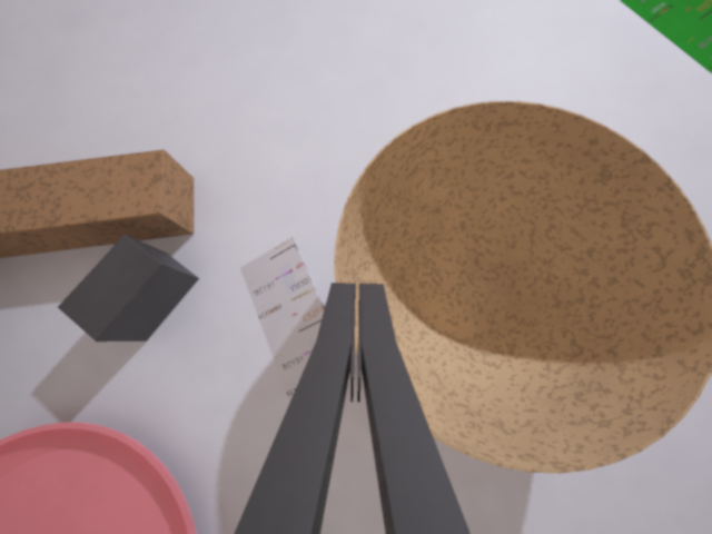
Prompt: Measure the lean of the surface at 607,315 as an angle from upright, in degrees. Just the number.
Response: 28

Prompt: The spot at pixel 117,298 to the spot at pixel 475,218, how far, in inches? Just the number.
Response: 9.6

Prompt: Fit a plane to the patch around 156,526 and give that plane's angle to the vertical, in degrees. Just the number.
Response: 90

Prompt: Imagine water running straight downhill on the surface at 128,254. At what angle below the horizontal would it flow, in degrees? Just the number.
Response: 0

